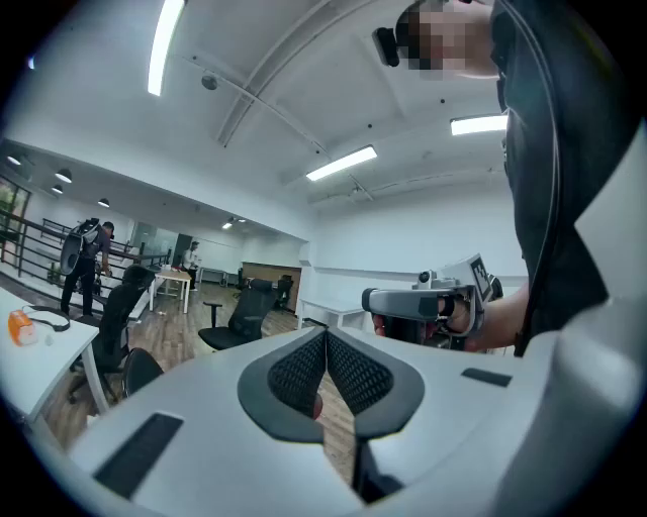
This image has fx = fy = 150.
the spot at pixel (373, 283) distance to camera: 10 ft.
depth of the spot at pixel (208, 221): 17 ft.
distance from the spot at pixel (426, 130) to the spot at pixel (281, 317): 16 ft.
